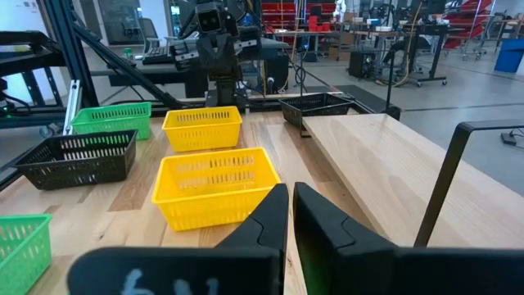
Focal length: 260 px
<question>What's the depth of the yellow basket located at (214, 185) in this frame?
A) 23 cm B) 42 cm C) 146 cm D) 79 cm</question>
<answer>B) 42 cm</answer>
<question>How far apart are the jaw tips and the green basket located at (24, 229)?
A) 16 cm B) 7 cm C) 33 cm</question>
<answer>C) 33 cm</answer>
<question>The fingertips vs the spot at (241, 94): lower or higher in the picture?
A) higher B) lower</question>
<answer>B) lower</answer>
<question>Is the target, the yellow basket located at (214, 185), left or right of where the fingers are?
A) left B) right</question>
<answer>A) left</answer>
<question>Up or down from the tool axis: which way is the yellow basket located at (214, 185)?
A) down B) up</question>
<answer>A) down</answer>
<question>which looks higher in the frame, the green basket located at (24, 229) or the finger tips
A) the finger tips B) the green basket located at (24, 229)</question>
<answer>A) the finger tips</answer>
